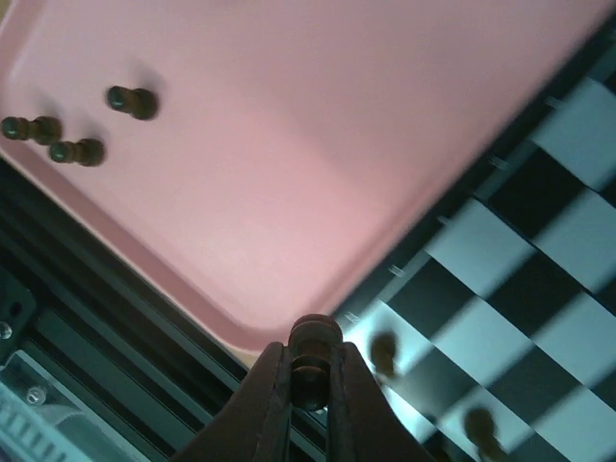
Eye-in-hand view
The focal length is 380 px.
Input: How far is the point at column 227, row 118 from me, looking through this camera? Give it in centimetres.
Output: Estimated at 19.0 centimetres.
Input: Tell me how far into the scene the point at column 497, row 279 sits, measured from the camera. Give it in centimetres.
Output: About 17.0 centimetres from the camera.
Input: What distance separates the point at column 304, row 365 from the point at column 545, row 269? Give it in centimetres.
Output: Approximately 13.1 centimetres.
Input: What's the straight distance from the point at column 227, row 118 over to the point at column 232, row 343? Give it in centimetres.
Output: My estimate is 11.7 centimetres.
